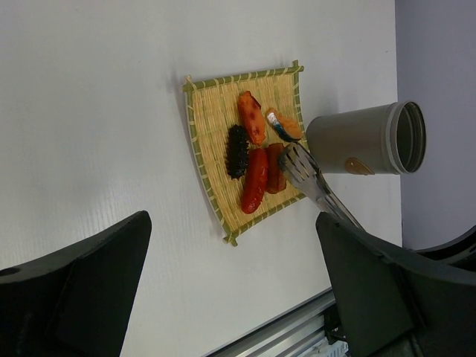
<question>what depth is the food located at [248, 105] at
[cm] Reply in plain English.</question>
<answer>The food located at [248, 105] has a depth from the camera of 40.1 centimeters.</answer>
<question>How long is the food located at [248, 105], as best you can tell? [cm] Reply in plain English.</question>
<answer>At its longest, the food located at [248, 105] measures roughly 7.4 centimeters.</answer>
